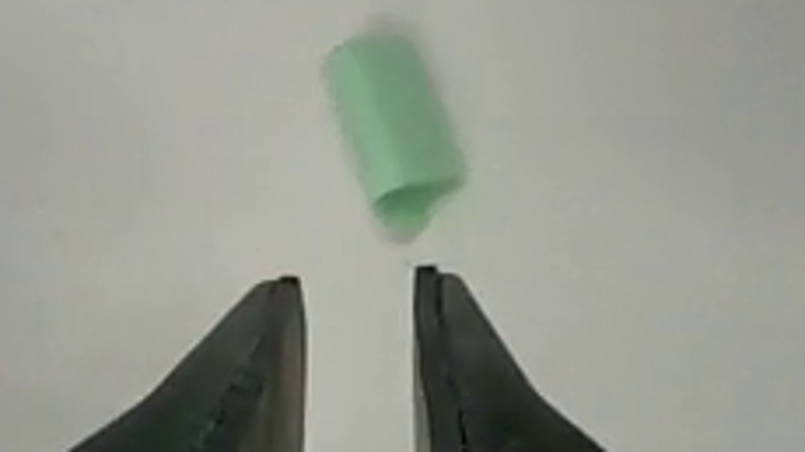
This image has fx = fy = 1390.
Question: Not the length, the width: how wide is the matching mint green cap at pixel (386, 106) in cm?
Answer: The estimated width of the matching mint green cap at pixel (386, 106) is 2.4cm.

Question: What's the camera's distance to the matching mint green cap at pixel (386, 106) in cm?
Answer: The z-distance from the camera to the matching mint green cap at pixel (386, 106) is 32.9cm.

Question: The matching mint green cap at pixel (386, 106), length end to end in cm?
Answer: The estimate for the length of the matching mint green cap at pixel (386, 106) is 4.6cm.

